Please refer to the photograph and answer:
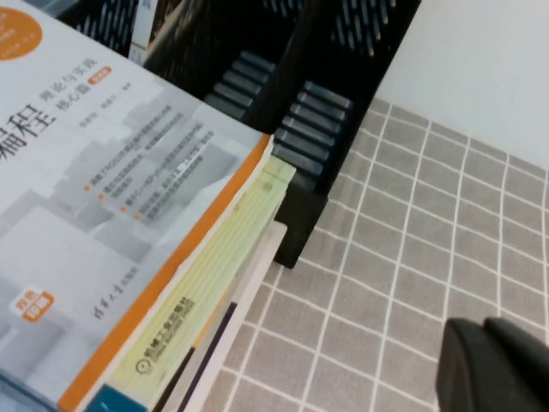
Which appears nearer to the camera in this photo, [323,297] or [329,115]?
[323,297]

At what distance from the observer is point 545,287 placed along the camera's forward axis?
1.626ft

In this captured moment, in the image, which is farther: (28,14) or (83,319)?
(28,14)

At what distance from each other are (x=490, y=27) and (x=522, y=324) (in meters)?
0.284

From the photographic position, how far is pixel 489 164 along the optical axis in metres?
0.588

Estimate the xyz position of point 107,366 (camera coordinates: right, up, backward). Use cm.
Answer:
(-6.9, -6.3, -22.1)

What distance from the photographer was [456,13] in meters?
0.513

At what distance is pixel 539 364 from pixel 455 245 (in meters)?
0.426

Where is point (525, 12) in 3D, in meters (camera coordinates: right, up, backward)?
(0.237, 0.192, -0.491)

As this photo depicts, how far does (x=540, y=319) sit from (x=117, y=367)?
0.390m

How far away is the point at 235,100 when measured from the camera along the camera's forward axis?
54.4cm

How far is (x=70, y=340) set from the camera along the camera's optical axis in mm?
223

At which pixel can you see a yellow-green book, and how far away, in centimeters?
[214,293], 26.8 centimeters

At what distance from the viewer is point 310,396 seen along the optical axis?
0.370 meters

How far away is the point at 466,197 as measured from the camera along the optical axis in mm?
545

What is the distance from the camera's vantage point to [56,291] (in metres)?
0.234

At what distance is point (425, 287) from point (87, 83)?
1.042 ft

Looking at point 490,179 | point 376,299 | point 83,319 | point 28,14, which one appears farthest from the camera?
point 490,179
